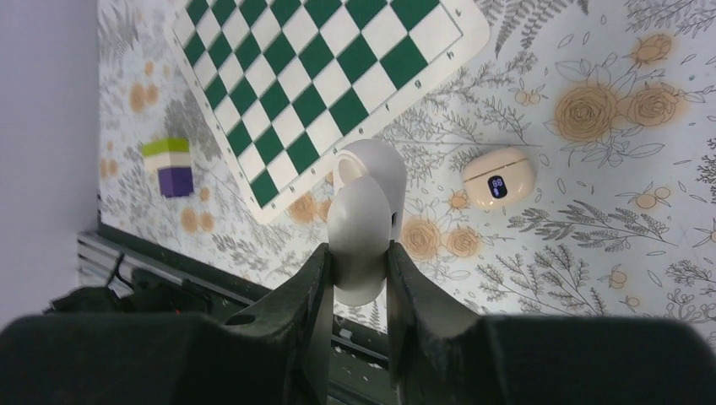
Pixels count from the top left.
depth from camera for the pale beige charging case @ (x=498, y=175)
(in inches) 11.4 in
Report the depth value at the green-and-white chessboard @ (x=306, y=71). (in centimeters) 40.0 cm
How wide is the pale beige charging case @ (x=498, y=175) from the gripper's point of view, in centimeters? 5.2 cm
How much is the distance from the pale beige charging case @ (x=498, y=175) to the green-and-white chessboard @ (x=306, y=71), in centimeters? 23.6 cm
